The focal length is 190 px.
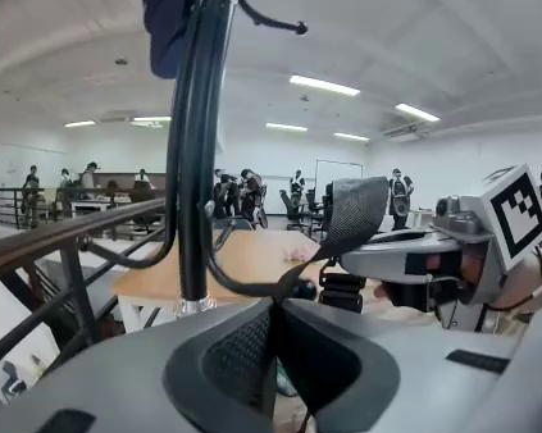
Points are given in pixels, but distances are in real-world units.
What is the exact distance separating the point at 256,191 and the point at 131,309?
315.2cm

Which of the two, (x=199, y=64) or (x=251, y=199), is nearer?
(x=199, y=64)

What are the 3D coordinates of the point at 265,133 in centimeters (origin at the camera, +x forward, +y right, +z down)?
(541.2, -15.9, -245.1)

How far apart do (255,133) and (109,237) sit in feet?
14.80

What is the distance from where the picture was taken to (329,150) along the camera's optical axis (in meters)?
5.61

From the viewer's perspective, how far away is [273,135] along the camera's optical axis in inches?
213.62

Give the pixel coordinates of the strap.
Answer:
(360, 210)

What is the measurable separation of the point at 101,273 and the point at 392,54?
4512mm

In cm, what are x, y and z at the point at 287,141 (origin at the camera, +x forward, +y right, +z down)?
(547.5, 49.3, -223.6)

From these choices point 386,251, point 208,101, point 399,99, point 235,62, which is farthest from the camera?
point 399,99

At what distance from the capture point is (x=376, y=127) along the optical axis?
17.699 ft

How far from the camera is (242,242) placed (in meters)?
1.24

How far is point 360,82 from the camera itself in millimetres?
3369

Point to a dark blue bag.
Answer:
[169, 5]

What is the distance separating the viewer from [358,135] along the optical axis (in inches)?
215.76

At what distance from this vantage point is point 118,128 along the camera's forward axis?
4534mm

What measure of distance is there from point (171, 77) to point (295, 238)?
128.8cm

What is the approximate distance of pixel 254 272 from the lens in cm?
81.1

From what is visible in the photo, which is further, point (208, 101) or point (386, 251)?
point (208, 101)
